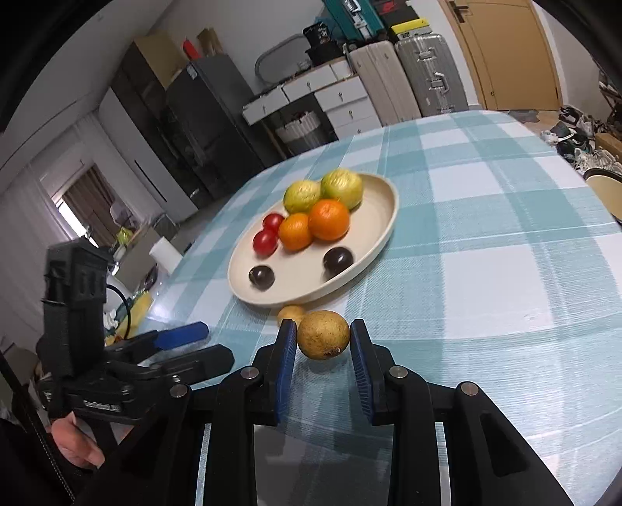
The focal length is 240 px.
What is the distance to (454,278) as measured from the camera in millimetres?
151

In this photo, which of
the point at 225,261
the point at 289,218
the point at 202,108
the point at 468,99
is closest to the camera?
the point at 289,218

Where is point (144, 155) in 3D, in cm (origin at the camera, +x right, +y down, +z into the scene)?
(-222.3, -142.6, 209.7)

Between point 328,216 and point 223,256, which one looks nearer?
point 328,216

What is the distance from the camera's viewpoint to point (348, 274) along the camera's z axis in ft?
0.552

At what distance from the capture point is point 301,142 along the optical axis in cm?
165.3

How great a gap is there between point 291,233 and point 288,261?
0.106 feet

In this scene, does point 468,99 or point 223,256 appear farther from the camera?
point 468,99

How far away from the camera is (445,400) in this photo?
6.5 centimetres

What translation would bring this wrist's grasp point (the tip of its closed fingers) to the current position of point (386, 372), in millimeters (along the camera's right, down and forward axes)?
(22, 1, -50)

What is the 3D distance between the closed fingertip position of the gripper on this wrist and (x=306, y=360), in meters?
0.047

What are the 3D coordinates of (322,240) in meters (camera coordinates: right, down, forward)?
(0.001, -0.030, 0.248)

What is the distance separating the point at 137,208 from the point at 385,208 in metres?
3.515

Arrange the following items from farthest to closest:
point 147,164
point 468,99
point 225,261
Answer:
1. point 147,164
2. point 468,99
3. point 225,261

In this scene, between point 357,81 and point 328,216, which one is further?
point 357,81

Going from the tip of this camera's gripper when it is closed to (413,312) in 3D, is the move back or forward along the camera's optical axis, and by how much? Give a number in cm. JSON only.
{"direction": "forward", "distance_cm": 2.1}

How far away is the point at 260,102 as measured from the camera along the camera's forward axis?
1.433 meters

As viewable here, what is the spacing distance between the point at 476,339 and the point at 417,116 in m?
1.655

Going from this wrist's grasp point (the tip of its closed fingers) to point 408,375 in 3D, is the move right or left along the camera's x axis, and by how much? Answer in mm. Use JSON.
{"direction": "right", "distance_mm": 30}

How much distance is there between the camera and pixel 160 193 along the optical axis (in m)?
2.560

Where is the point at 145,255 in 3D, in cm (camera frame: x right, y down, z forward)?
(-95.2, -7.8, 102.8)

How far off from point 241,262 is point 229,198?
2545mm

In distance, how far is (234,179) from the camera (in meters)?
2.090

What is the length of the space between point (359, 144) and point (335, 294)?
37.2cm

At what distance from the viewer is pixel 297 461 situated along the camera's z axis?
112 mm

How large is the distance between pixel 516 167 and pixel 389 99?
1459mm

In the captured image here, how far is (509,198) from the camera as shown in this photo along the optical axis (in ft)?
0.553
